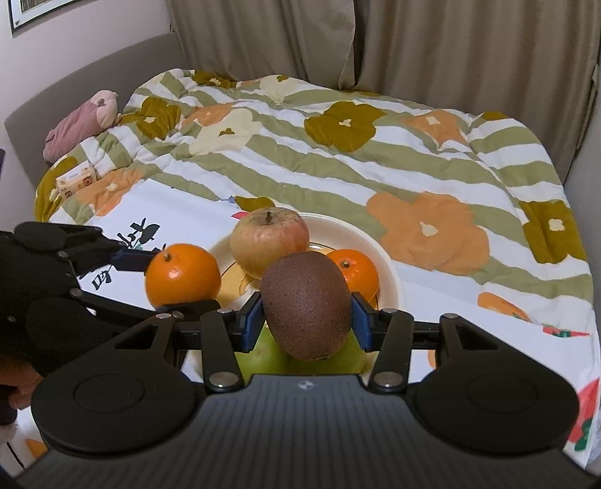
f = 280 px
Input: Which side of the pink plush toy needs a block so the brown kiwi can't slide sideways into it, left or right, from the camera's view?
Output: right
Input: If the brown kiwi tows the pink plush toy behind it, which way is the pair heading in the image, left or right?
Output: right
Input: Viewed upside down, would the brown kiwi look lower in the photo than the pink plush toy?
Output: no
